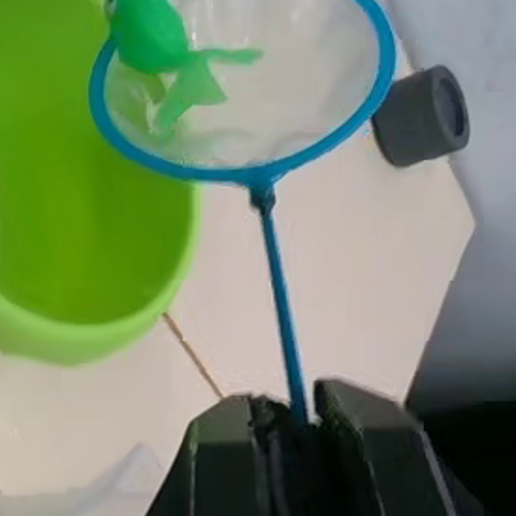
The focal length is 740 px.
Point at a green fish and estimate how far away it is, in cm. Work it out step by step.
Position in the image: (149, 31)
Edges: (109, 27), (225, 101)
Size in the image = √((225 - 109)² + (101 - 27)²) = 138 px
Real size ≈ 3.4 cm
Depth = focal length · real size / size in the image = 740 · 3.4 / 138 = 18.2 cm
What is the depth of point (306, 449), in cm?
8.0
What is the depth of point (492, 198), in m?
0.77
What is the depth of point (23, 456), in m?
0.27
